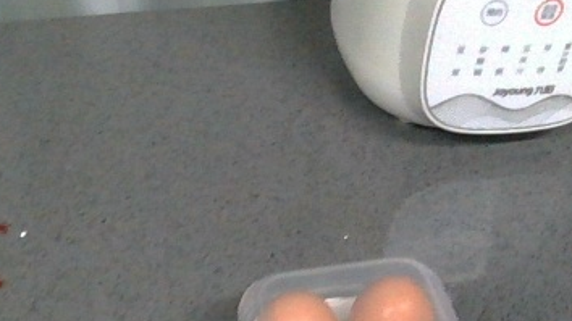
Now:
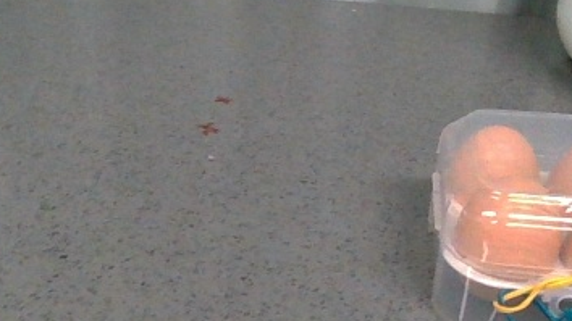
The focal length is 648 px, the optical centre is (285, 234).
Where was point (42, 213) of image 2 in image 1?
out of view
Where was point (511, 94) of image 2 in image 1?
[301, 135]
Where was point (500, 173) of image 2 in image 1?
out of view
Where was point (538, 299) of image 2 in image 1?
out of view
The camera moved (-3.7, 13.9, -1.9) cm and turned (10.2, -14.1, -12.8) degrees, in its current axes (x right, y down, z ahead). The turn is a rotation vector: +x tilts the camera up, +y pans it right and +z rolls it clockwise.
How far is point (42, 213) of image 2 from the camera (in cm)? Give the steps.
Match in image 1: out of view, so can't triangulate
Depth ≈ 33.4 cm
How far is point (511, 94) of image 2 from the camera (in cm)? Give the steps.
Match in image 1: (301, 135)
Lens distortion: small
With the camera's turn undone = (301, 135) rotated by (-10.2, 14.1, 12.8) degrees = (472, 274)
Shift in y = 274 − 94 = 180 px
Pixels from centre = 274 − 234 = 40 px
Depth = (focal length × move down − pixels from centre × move ahead) / shift = (648 × 13.9 − 40 × (-1.9)) / 180 = (9007.2 − (-76)) / 180 = 9083.2 / 180 = 50.5 cm
